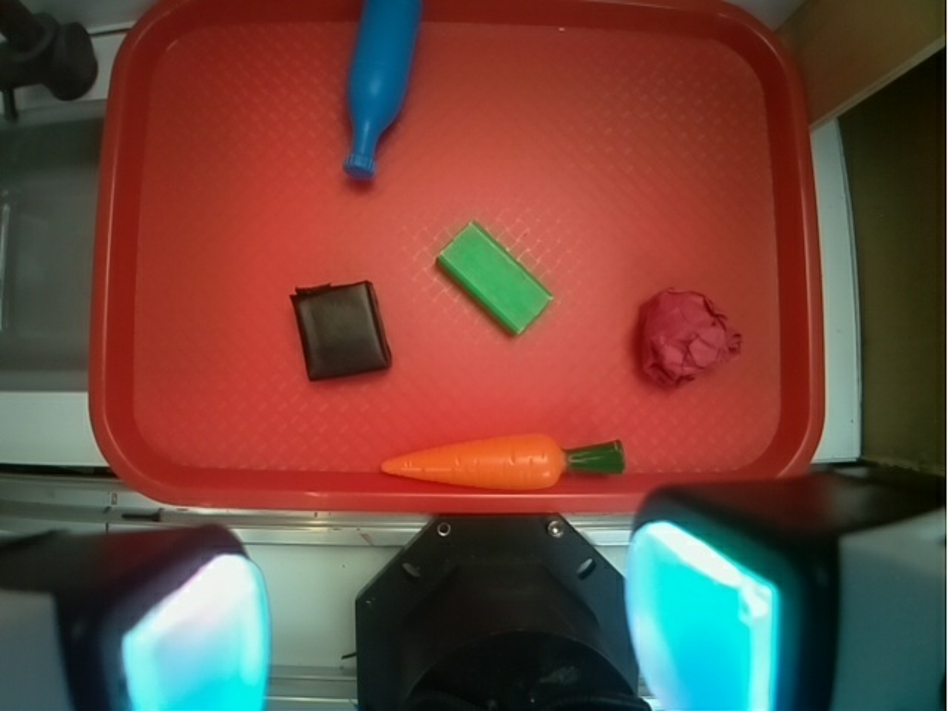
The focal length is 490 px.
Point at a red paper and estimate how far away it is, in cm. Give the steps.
Position in the image: (688, 336)
Opposite edges: (639, 362), (718, 309)
Span in pixels = √((718 − 639)² + (362 − 309)²) = 95 px
Physical span ≈ 4.6 cm
Distance = focal length × physical span ÷ span in pixels = 490 × 4.6 ÷ 95 = 23.7 cm
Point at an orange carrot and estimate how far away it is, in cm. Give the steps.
Position in the image: (496, 462)
Opposite edges: (384, 463), (627, 463)
Span in pixels = 627 − 384 = 243 px
Physical span ≈ 12.4 cm
Distance = focal length × physical span ÷ span in pixels = 490 × 12.4 ÷ 243 = 25.0 cm
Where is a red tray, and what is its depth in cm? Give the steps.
Position in the image: (208, 177)
Opposite edges: (95, 256), (818, 256)
Span in pixels = 818 − 95 = 723 px
Physical span ≈ 39.6 cm
Distance = focal length × physical span ÷ span in pixels = 490 × 39.6 ÷ 723 = 26.8 cm
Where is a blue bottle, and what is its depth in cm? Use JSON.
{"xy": [376, 82], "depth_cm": 24.8}
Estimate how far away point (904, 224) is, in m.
0.250
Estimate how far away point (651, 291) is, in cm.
27.1
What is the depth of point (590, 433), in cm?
26.6
